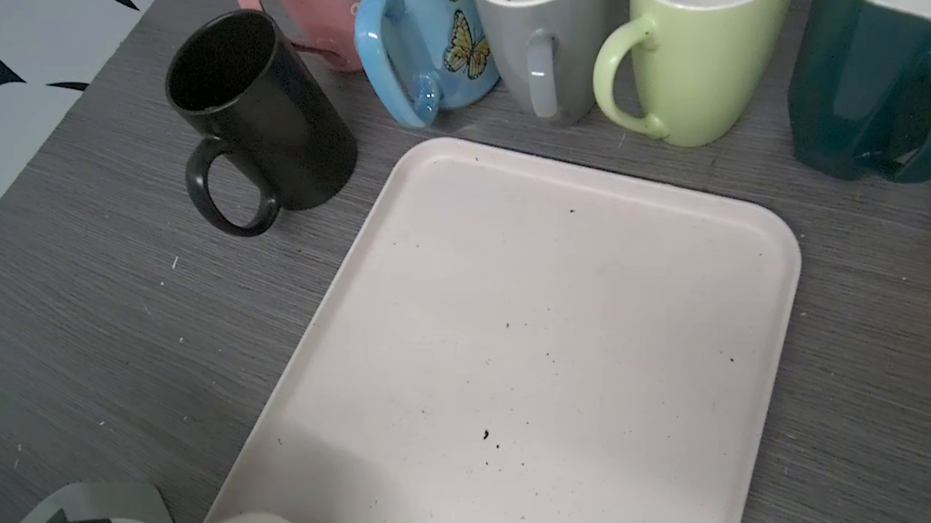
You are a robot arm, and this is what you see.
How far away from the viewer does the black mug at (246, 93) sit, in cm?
28.9 cm.
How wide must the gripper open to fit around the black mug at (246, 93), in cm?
9.5 cm.
